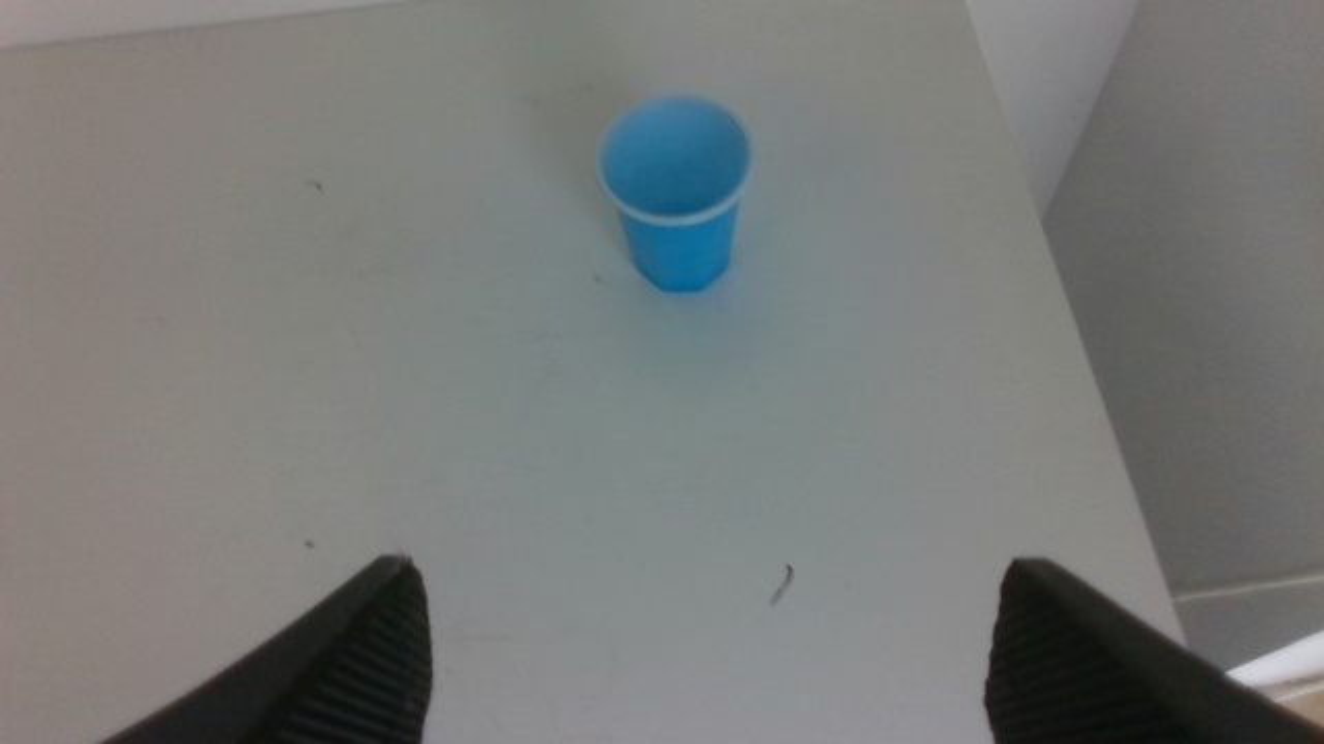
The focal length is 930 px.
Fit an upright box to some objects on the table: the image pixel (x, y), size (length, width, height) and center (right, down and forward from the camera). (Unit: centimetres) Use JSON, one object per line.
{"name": "blue plastic cup", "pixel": [675, 170], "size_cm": [7.1, 6.5, 7.8], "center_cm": [0.6, -7.7, 44.8]}

